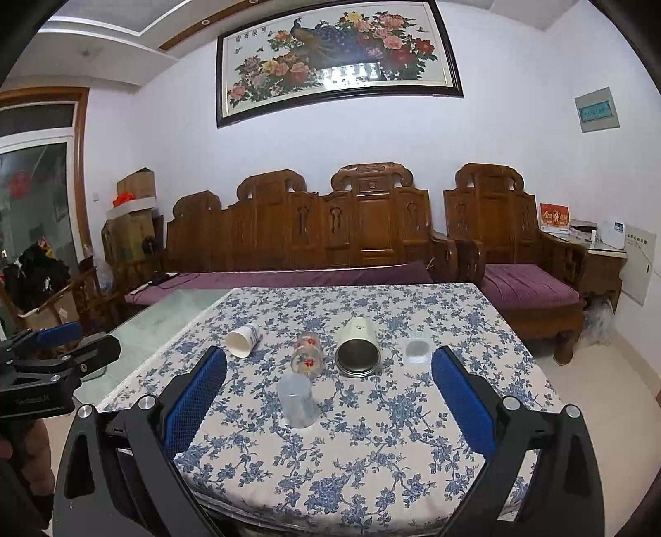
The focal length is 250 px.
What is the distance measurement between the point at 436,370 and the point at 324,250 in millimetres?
1545

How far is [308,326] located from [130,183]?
88.46 inches

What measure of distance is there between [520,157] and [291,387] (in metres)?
1.922

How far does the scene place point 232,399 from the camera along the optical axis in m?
0.444

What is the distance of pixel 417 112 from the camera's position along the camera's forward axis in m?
1.336

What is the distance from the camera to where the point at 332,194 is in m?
1.597

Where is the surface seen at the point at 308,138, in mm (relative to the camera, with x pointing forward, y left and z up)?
(1540, 138, 951)

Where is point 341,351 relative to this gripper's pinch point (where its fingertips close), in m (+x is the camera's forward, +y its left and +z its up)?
(0.363, -0.023, -0.109)

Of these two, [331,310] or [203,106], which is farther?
[203,106]

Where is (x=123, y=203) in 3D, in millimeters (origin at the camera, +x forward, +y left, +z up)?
(1570, 1745, 640)

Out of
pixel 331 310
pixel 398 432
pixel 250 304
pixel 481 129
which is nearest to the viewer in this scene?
pixel 398 432

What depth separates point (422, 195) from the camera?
57.75 inches

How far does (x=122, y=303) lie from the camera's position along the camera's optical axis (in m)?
1.486

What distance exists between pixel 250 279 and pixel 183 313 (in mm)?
701

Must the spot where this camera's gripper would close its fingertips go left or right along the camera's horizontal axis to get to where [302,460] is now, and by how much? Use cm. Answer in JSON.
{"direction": "left", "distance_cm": 4.1}

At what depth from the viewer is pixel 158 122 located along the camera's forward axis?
169.0 centimetres

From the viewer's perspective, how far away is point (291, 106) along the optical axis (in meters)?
1.475

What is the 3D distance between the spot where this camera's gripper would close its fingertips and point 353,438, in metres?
0.308

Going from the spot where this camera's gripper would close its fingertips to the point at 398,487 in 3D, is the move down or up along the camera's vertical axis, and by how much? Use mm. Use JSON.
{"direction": "down", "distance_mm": 246}

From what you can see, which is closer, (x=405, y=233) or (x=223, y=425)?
(x=223, y=425)

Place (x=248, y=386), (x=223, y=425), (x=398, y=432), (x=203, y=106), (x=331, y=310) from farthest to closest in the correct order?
1. (x=203, y=106)
2. (x=331, y=310)
3. (x=248, y=386)
4. (x=223, y=425)
5. (x=398, y=432)

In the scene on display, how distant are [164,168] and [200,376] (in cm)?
250.5

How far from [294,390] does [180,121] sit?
238.7 centimetres

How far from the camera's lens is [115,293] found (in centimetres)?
149.4

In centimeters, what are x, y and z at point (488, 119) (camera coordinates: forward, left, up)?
(122.5, -108.6, 107.7)

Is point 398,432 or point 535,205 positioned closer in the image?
point 398,432

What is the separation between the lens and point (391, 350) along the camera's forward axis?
566 mm
